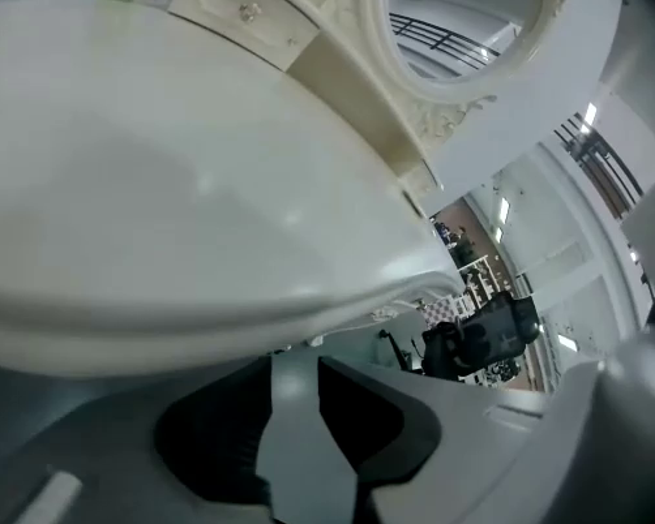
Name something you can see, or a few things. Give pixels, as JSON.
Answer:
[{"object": "knob", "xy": [245, 13]}]

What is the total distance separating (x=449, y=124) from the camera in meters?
0.494

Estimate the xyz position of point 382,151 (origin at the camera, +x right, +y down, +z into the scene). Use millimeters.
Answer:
(156, -296, 496)

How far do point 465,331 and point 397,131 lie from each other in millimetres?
1474

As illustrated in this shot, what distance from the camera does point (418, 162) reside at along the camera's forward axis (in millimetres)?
466

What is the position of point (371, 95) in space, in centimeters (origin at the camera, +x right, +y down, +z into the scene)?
(8.8, -29.7, 29.6)

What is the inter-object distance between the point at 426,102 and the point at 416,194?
0.260 metres

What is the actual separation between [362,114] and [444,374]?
1.462 meters

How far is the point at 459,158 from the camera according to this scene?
0.664 m

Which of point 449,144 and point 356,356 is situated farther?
point 356,356

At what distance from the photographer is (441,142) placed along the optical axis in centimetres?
55.1

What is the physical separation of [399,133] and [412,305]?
0.396 m

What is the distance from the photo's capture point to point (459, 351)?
1349 millimetres

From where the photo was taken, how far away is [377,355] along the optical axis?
146.0 centimetres

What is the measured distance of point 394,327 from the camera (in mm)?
1822

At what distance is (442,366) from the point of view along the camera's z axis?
1.142 metres
